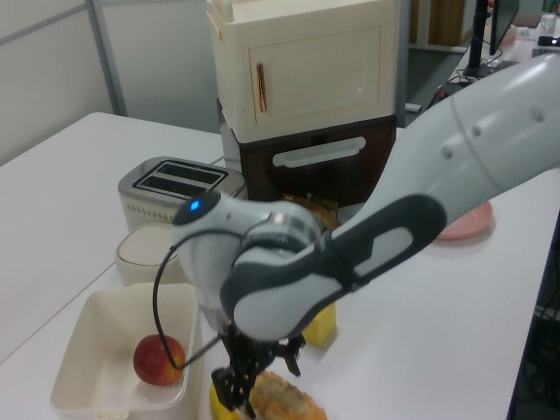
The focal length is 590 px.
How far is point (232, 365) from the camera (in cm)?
81.6
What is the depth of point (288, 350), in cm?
86.2
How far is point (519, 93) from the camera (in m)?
0.534
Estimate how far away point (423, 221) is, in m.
0.561
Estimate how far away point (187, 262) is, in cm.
71.3
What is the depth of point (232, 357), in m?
0.806
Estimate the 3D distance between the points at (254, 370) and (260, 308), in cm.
24.7
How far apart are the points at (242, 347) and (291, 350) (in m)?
0.114
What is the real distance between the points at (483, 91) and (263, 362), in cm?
48.6
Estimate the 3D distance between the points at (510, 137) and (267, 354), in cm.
46.0
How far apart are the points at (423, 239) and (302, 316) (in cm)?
14.8
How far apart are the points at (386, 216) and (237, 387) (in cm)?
41.2
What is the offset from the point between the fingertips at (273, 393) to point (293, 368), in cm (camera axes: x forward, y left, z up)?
0.6, -3.1, 3.4
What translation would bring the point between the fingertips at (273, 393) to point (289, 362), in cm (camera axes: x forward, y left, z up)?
0.3, -2.5, 4.5
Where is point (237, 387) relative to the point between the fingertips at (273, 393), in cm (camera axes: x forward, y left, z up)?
-3.9, 5.2, 2.2
